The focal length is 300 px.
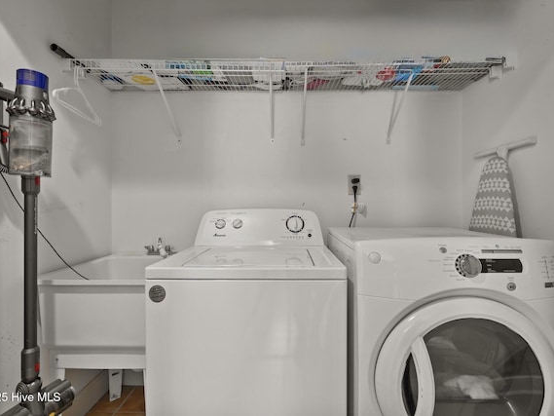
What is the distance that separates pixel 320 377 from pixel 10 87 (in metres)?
1.52

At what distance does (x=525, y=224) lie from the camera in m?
1.37

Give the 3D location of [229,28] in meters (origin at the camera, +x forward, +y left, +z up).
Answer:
(1.81, 0.29, 1.08)

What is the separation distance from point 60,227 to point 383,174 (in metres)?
1.74

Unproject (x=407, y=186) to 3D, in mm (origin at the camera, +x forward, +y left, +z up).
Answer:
(1844, -812, 133)

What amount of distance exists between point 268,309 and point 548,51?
1.57m

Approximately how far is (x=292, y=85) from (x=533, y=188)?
4.23 ft

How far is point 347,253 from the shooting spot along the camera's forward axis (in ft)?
3.90

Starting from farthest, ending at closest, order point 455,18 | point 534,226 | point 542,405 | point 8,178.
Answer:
point 455,18
point 534,226
point 8,178
point 542,405

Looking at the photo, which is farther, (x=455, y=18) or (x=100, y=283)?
(x=455, y=18)

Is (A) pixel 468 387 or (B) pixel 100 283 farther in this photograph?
(B) pixel 100 283

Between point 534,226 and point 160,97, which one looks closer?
point 534,226

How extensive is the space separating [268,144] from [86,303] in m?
1.22

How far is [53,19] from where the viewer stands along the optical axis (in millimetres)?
1353

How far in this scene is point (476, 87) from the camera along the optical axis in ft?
5.55

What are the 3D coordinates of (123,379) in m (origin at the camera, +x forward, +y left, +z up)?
(1.79, 0.91, -1.01)

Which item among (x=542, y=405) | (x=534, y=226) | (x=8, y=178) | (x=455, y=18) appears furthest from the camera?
(x=455, y=18)

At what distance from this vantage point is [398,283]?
0.97 meters

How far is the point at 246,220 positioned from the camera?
5.27 ft

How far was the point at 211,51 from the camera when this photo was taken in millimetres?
1817

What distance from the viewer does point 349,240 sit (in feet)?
3.79

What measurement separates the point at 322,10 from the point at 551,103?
129cm

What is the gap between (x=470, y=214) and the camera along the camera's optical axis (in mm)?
1750
